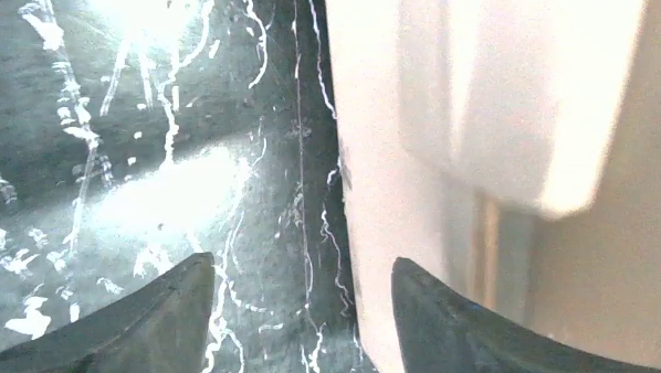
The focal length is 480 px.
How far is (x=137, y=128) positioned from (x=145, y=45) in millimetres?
31

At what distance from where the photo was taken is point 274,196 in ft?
0.737

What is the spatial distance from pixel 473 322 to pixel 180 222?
0.148 m

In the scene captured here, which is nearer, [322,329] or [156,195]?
[156,195]

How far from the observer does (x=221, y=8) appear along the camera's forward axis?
0.609 ft

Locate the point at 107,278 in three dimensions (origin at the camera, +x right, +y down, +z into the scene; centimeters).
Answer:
(-9.5, 3.9, 19.7)

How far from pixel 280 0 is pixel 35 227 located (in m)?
0.132

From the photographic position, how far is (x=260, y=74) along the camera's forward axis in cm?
20.2

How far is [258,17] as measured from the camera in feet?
0.637

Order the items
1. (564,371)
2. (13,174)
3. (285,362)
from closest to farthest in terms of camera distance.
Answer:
(564,371) < (13,174) < (285,362)

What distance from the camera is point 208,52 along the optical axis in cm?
18.9

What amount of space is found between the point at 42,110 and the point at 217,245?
0.090 meters

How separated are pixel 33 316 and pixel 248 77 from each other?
0.132m

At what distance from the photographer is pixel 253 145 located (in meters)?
0.211

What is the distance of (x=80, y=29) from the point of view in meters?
0.165

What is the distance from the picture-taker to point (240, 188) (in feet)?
0.702

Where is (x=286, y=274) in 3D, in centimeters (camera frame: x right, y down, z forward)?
(-2.2, 4.5, 24.2)

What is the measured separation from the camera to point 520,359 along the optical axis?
0.072m

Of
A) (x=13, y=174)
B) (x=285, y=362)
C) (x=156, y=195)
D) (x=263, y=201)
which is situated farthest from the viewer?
(x=285, y=362)

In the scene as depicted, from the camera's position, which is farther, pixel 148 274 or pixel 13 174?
pixel 148 274

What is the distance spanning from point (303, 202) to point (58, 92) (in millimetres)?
115

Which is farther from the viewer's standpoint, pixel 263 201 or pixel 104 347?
pixel 263 201

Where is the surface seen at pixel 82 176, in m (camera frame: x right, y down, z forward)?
(-0.096, -0.004, 0.180)
